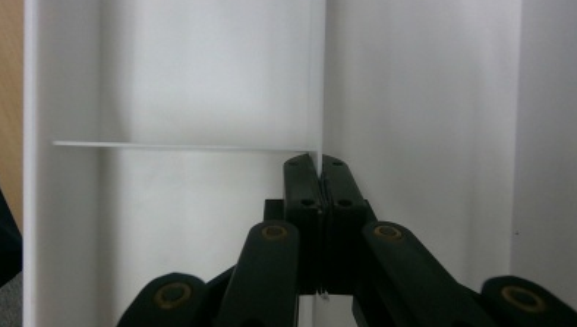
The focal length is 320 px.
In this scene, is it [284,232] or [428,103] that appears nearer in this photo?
[284,232]

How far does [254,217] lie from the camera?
0.597 ft

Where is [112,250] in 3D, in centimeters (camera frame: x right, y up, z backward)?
(-10.3, -5.0, -18.1)

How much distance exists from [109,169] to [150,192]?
0.027 m

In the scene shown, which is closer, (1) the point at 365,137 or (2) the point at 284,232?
(2) the point at 284,232

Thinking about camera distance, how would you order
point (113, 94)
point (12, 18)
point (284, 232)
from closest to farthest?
1. point (284, 232)
2. point (113, 94)
3. point (12, 18)

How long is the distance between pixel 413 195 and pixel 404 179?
0.011 metres

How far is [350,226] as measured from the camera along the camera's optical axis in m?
0.083

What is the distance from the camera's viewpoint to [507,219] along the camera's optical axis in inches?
7.55

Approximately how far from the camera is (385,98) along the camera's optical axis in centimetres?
18.6

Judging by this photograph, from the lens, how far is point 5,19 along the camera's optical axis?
22.5 cm

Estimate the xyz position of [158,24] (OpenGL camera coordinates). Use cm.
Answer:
(-7.4, 7.9, -18.0)

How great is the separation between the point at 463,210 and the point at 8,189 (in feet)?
1.046

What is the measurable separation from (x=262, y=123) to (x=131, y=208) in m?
0.091

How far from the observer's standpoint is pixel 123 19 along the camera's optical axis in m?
0.179

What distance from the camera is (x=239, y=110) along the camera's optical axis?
183mm

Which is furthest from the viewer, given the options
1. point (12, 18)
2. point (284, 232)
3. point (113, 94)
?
point (12, 18)

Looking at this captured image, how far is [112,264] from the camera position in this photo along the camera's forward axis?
0.595 feet

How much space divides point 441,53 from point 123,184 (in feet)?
0.652

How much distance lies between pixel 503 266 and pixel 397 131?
104mm

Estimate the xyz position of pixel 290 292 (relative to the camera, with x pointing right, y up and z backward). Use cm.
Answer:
(0.0, -2.3, -5.6)

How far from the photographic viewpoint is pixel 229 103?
0.600ft
